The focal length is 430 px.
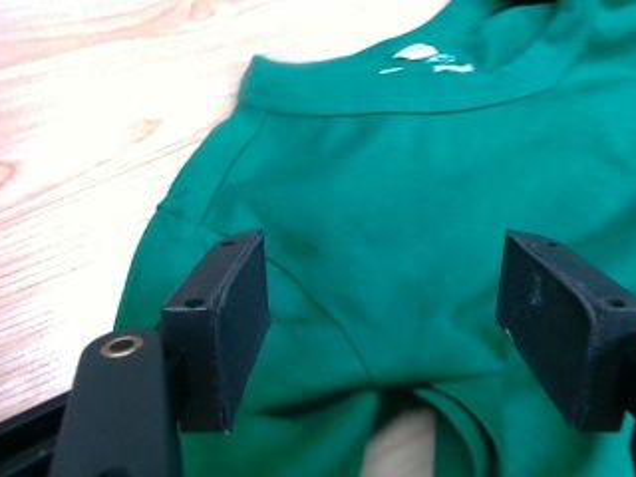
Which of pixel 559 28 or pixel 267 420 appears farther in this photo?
pixel 559 28

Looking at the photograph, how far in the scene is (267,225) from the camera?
0.480 ft

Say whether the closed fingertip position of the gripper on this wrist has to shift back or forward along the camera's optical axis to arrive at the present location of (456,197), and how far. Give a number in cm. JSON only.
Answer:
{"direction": "forward", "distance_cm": 4.1}

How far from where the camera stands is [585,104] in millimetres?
178

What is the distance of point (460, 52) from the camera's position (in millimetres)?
193

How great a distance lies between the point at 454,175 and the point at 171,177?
102 mm

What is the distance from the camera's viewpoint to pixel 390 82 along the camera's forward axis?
7.03 inches

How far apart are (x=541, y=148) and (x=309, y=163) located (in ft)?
0.304

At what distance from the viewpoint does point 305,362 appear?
4.97 inches

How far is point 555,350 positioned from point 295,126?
0.122 metres

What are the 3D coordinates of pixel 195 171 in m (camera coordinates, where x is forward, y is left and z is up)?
(0.155, 0.043, 0.024)

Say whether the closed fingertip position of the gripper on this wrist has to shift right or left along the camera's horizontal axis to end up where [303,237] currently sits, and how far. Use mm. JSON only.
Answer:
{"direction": "left", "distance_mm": 21}

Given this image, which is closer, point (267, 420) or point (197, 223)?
point (267, 420)

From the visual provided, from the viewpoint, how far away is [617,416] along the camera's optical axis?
6.6 cm

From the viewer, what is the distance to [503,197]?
15.5cm

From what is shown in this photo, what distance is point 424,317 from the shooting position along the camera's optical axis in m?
0.134

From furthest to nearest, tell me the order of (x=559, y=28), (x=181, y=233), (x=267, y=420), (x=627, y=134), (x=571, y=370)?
1. (x=559, y=28)
2. (x=627, y=134)
3. (x=181, y=233)
4. (x=267, y=420)
5. (x=571, y=370)

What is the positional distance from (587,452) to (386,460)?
5.0 centimetres

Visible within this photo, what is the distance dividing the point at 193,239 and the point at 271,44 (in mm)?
105

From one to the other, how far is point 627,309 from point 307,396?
0.084 m

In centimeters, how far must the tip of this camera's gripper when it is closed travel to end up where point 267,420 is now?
5.2

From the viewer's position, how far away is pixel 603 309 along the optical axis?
0.063m

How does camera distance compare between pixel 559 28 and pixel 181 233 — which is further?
pixel 559 28

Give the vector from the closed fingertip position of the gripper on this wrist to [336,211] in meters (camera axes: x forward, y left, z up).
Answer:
(0.036, 0.009, 0.017)

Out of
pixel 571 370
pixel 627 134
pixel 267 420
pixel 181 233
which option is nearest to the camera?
pixel 571 370

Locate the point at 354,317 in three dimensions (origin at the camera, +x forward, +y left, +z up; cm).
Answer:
(13.3, -1.1, -2.4)

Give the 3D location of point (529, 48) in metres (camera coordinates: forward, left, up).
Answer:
(0.191, -0.097, 0.087)
